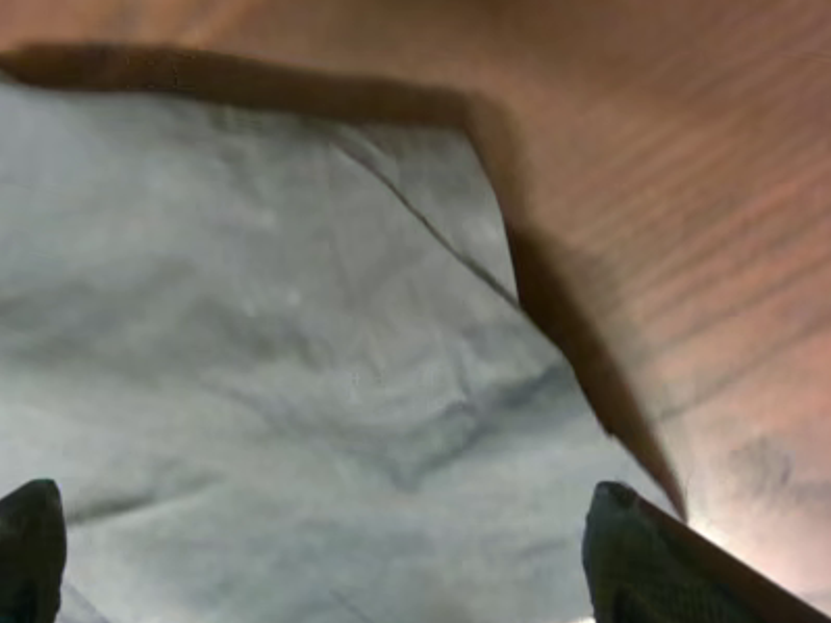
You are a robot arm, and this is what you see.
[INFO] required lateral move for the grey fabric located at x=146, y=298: Left.
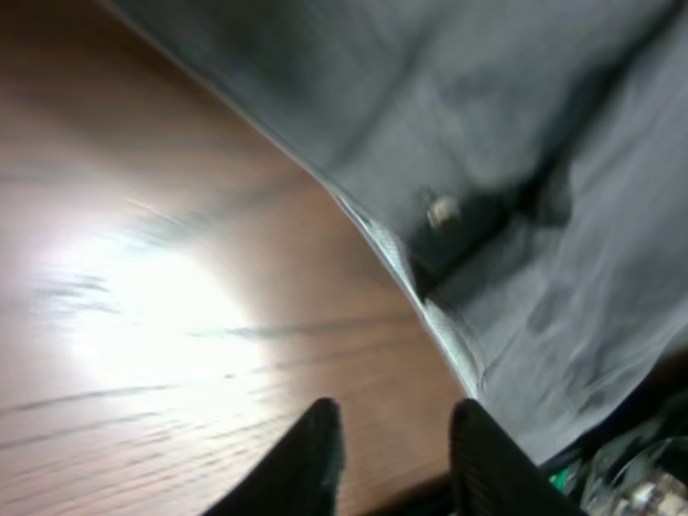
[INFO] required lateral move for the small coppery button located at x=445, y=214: Right.
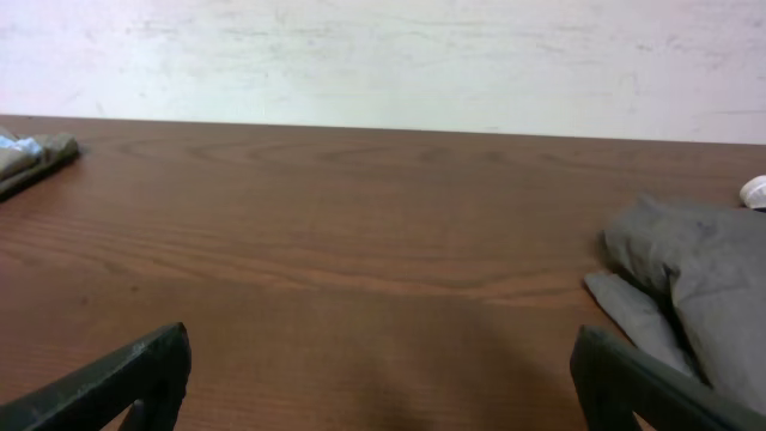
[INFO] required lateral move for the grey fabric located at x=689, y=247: Right.
